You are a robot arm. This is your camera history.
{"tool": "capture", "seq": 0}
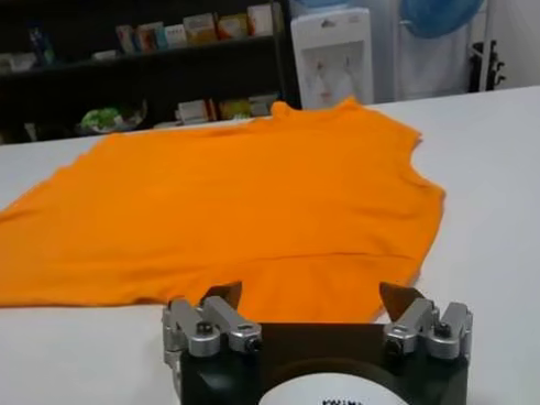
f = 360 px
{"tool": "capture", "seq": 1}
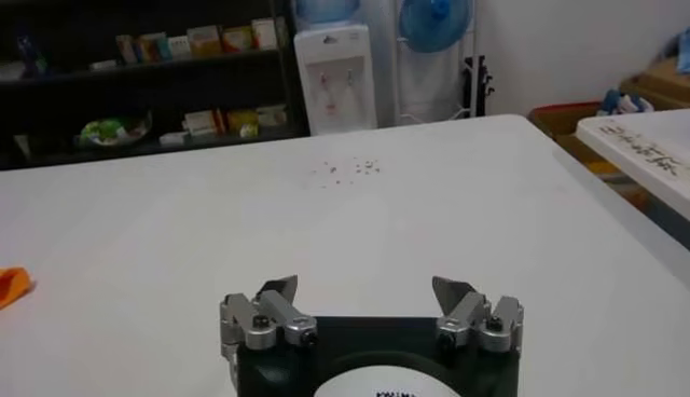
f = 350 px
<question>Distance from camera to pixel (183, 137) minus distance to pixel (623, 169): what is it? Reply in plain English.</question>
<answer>Close to 139 cm.</answer>
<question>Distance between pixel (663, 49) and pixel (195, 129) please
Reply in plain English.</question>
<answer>roughly 236 cm</answer>
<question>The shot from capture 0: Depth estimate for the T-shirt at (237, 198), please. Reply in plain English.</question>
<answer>Somewhere near 41 cm.</answer>
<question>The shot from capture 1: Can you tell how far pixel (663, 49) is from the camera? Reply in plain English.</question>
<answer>Roughly 171 cm from the viewpoint.</answer>
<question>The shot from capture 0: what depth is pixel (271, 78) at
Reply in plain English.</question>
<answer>Around 182 cm.</answer>
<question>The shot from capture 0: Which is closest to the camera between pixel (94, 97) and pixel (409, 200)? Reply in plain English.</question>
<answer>Pixel (409, 200) is nearer.</answer>
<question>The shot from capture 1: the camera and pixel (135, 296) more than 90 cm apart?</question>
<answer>nope</answer>
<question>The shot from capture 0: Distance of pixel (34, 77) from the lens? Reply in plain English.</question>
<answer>Somewhere near 207 cm.</answer>
